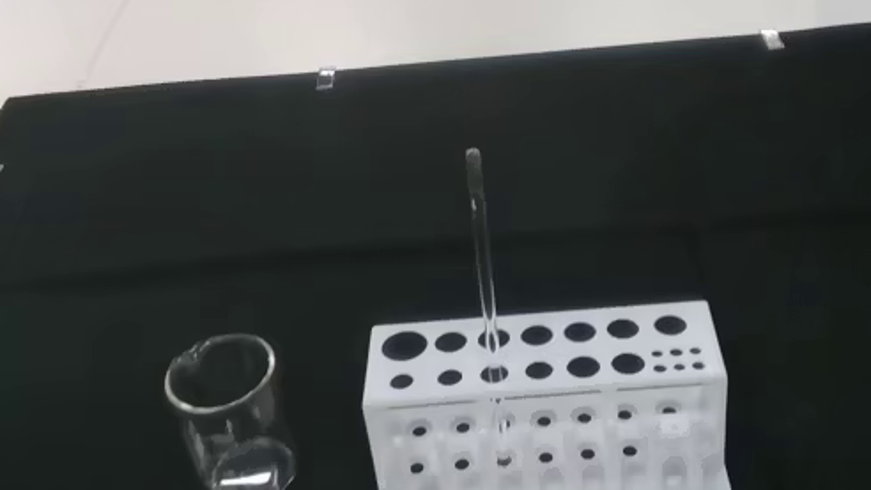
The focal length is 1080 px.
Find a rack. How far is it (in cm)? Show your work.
Location: (546, 434)
Opposite edges: (366, 431), (726, 402)
Apparent size = √((726 - 366)² + (431 - 402)²) = 361 px
Actual size ≈ 22.8 cm
Depth = focal length · actual size / apparent size = 1080 · 22.8 / 361 = 68.2 cm
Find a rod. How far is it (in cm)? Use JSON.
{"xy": [485, 260], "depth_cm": 66.3}
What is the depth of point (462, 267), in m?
0.908
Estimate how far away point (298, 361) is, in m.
0.826
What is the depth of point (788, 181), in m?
0.991
